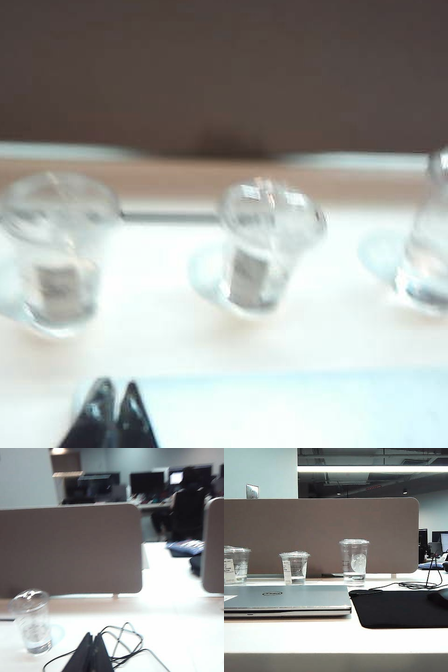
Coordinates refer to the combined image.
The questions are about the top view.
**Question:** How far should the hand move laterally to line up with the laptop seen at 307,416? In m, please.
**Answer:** 0.11 metres to the right

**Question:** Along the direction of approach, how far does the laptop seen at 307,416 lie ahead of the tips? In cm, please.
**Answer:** 20 centimetres

